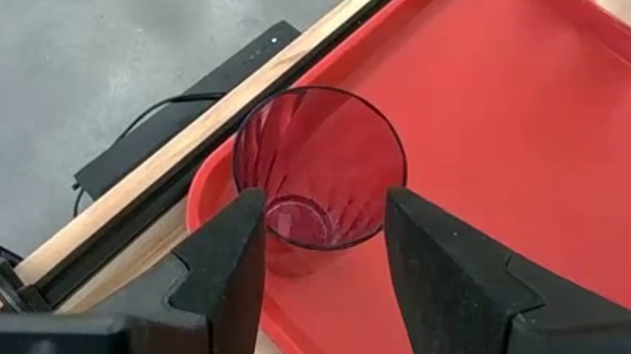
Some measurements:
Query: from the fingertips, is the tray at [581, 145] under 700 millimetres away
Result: Yes.
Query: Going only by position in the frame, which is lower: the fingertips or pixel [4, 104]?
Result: The fingertips.
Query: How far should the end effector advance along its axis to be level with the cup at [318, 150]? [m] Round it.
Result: 0.21 metres.
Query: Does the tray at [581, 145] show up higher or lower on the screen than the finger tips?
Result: Higher.
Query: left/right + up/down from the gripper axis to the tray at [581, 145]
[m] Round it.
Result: 0.26 metres right, then 0.12 metres down.
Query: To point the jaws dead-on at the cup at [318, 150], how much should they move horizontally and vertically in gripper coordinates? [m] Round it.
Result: 0.01 metres right, then 0.08 metres down.
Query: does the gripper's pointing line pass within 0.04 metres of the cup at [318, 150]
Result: No.
